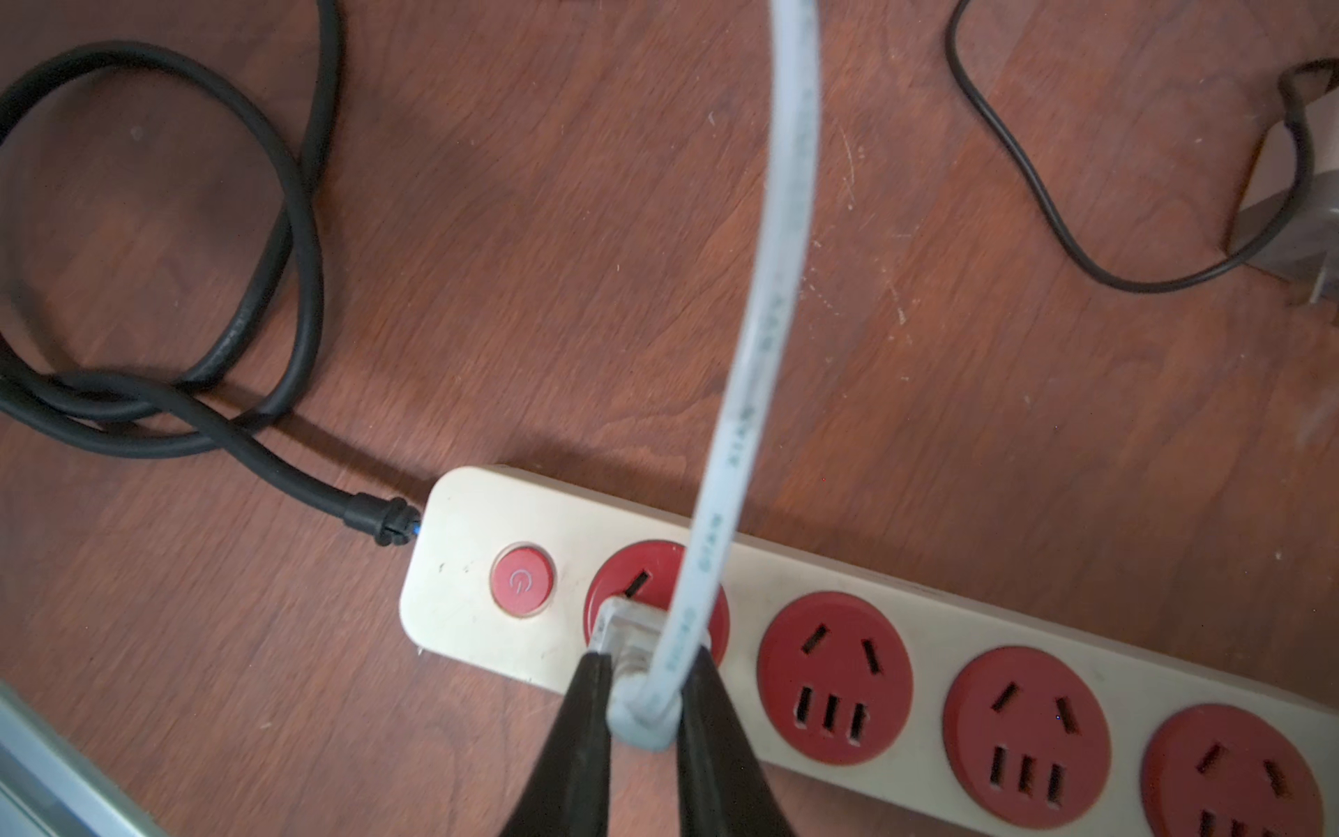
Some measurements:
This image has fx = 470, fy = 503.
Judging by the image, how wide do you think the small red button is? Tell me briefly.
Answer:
Close to 0.016 m.
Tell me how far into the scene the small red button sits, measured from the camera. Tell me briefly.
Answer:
The small red button sits about 0.117 m away.
